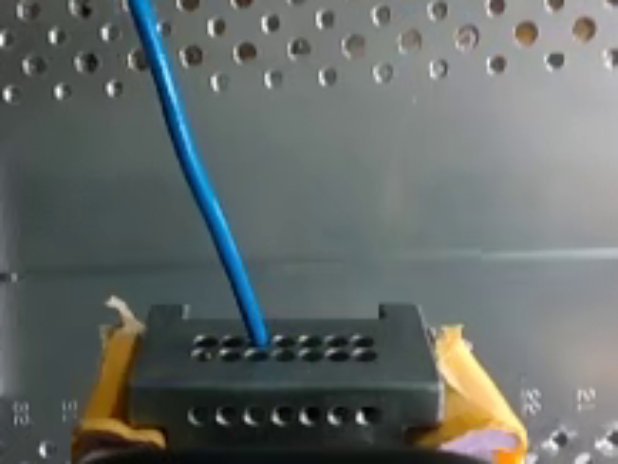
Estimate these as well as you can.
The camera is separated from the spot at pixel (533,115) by 314 millimetres.
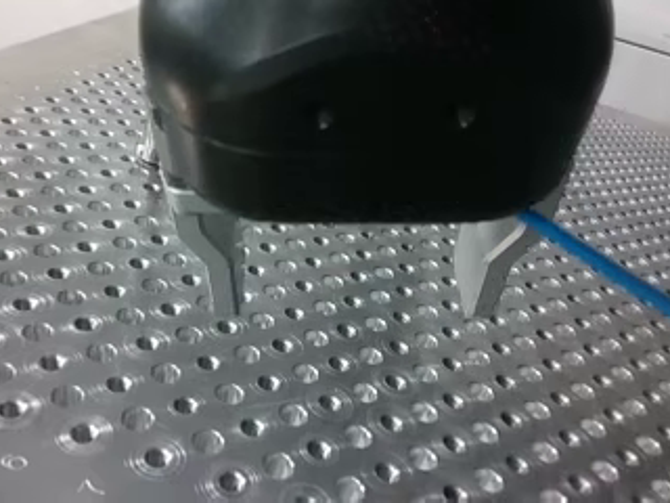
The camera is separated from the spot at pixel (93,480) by 150 millimetres.
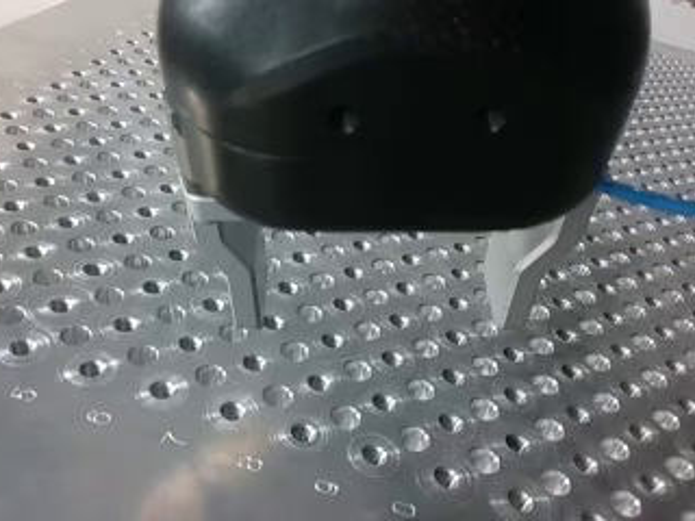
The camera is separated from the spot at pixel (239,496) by 157 millimetres.
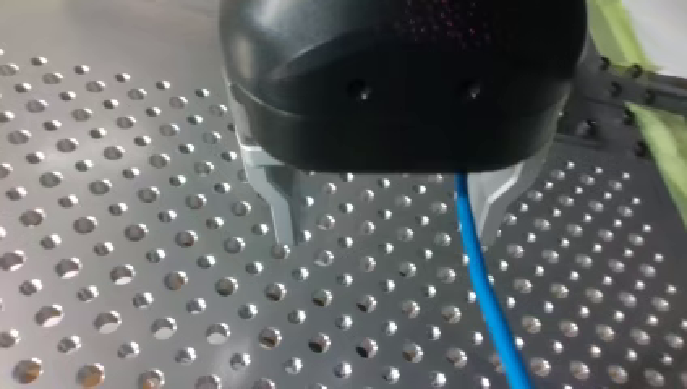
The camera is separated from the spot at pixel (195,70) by 270 millimetres.
